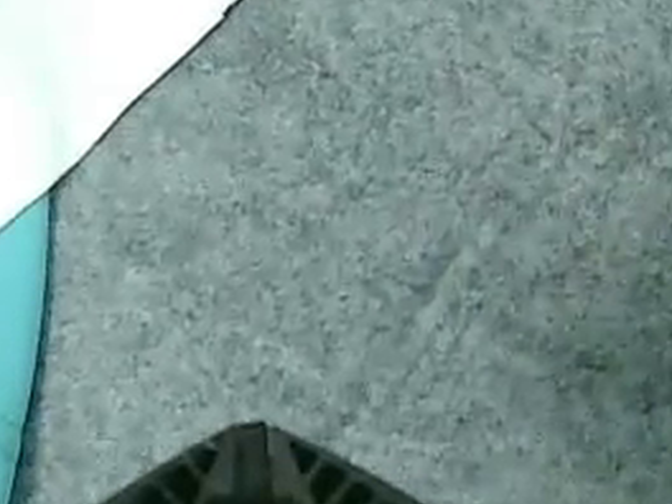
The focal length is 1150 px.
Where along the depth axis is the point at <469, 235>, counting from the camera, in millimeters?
It's 281 mm away.
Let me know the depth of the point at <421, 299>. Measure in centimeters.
I'd estimate 28 cm.
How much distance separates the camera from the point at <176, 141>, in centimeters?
28 cm or so.
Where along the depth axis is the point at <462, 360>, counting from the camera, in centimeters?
Estimated at 28 cm.
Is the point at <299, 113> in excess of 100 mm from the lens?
yes
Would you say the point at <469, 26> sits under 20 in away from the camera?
yes
